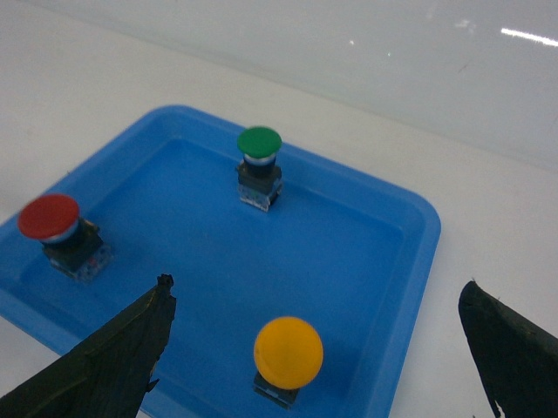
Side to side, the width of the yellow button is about 3.8 centimeters.
